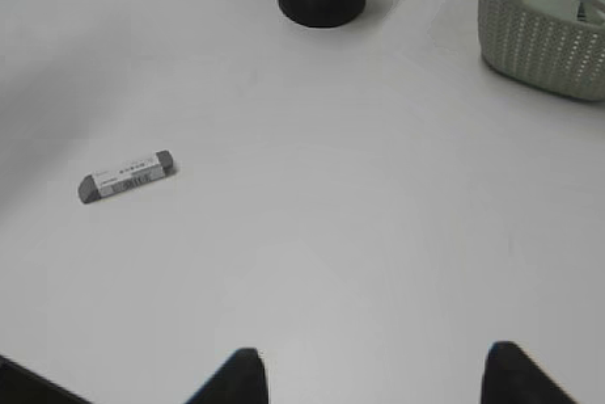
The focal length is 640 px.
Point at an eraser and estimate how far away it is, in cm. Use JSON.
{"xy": [127, 176], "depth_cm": 43.8}
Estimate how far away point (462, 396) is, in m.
0.369
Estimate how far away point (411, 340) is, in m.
0.388
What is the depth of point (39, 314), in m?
0.389
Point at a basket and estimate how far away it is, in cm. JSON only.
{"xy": [572, 50], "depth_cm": 47.3}
